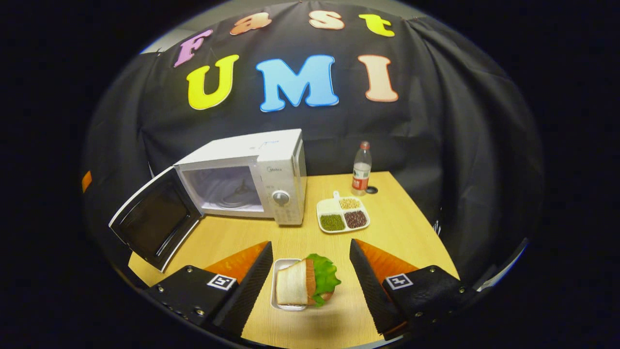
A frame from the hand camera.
### From where this photo was taken, how far away is the table located at (402, 228)? Measure in centimeters. Tell me briefly.
The camera is 40.0 cm from the table located at (402, 228).

### Would you say the spot at pixel (261, 112) sits under 100 cm away from the camera? (Y/N)
Y

### The microwave located at (252, 174) — depth? Measure in centimeters. Tell me briefly.
About 38.3 cm.

### Which is closest to the camera between the sandwich located at (305, 281) and the divided dish located at (343, 214)? Tell me briefly.
The sandwich is closer.

### Seen from the camera, which is farther off, the spot at pixel (255, 270) or the bottle located at (361, 169)? Tell me briefly.
Farther: the bottle located at (361, 169)

